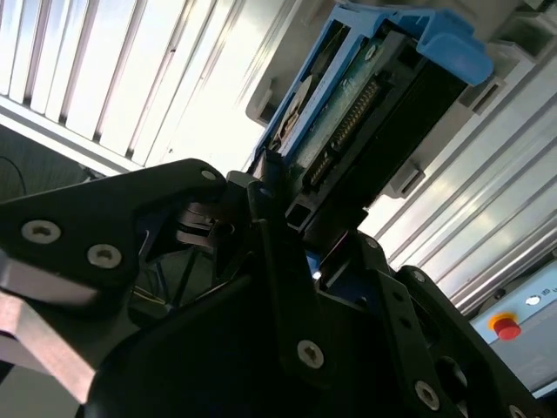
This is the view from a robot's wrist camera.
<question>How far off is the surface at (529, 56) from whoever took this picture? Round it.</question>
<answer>About 11 in</answer>
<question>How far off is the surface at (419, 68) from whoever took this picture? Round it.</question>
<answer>About 4 in</answer>
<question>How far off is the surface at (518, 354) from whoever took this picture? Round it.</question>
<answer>About 20 in</answer>
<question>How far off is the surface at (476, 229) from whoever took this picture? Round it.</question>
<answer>About 17 in</answer>
